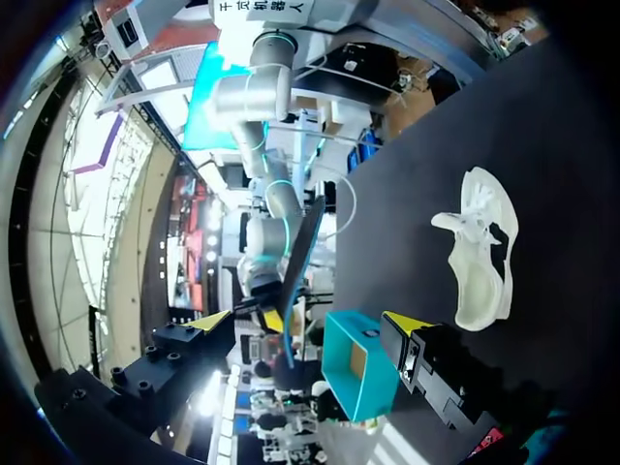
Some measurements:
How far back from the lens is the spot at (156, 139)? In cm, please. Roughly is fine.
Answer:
Estimated at 392 centimetres.
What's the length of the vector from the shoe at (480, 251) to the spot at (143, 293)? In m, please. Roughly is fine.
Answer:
That's roughly 5.69 metres.
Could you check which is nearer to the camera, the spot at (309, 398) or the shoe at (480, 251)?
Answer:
Closer: the shoe at (480, 251)
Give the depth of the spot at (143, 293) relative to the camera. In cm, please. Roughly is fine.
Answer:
The spot at (143, 293) sits about 371 centimetres away.
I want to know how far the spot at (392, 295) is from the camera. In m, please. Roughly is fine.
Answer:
Depth: 0.60 metres.
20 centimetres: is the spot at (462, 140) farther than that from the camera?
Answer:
Yes.
